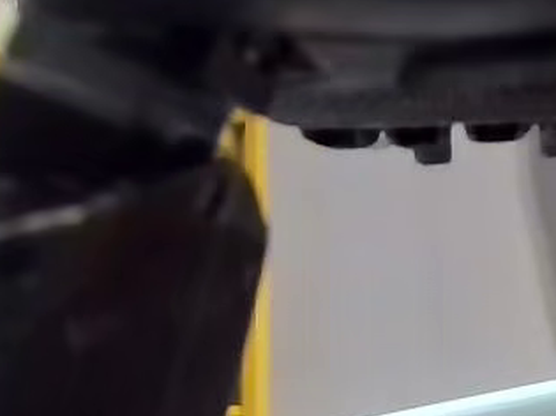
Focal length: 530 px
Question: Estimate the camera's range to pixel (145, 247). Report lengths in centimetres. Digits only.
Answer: 5.5

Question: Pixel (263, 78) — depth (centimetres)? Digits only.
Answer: 6.6

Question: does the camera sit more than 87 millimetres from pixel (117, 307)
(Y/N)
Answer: N

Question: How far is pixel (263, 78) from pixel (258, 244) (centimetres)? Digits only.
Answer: 2.1

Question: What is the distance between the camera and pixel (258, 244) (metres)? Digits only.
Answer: 0.071

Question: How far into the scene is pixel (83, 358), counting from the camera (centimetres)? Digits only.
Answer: 5.3

